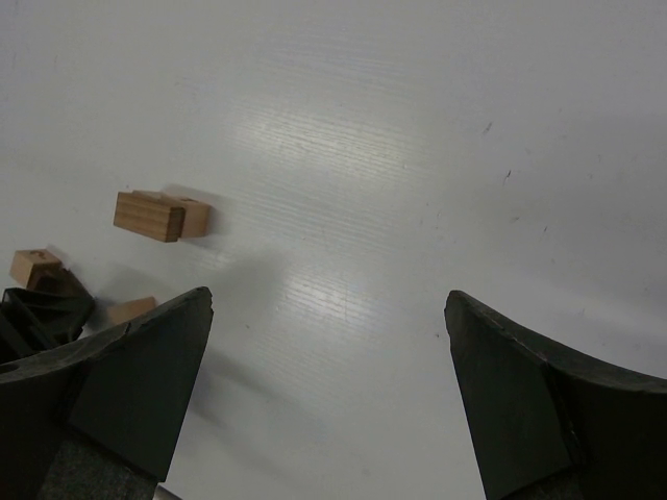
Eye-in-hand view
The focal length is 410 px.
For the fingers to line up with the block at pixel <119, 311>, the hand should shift 20.0 centimeters to the left.
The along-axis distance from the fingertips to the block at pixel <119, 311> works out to 11.0 centimeters.
